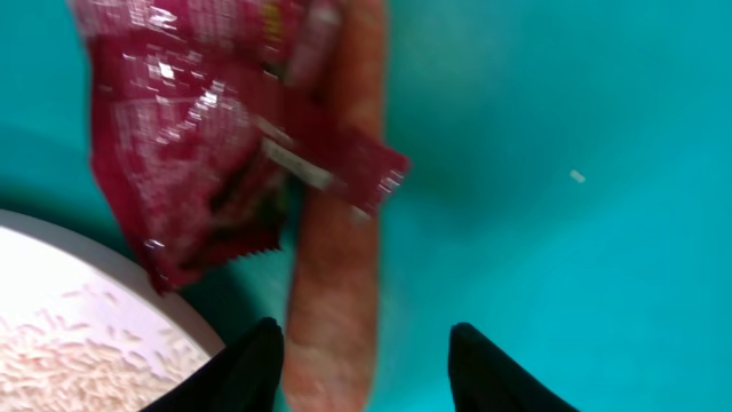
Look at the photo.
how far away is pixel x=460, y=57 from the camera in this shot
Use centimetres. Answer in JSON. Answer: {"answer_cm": 10.5}
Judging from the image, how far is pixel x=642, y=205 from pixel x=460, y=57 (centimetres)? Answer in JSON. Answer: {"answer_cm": 8.0}
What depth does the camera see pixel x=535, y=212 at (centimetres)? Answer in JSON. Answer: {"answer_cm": 12.2}
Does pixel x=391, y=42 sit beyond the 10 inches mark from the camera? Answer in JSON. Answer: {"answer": false}
